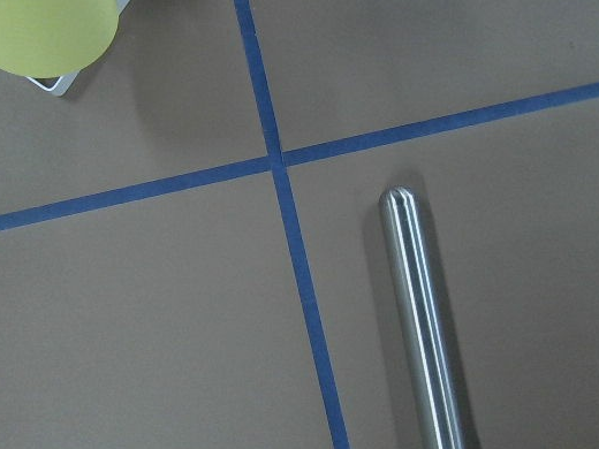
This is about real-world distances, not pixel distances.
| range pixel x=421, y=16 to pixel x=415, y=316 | 19.3 cm |
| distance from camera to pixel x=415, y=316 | 33.4 cm |
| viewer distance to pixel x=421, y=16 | 35.1 cm |
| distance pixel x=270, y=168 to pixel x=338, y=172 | 4.4 cm |
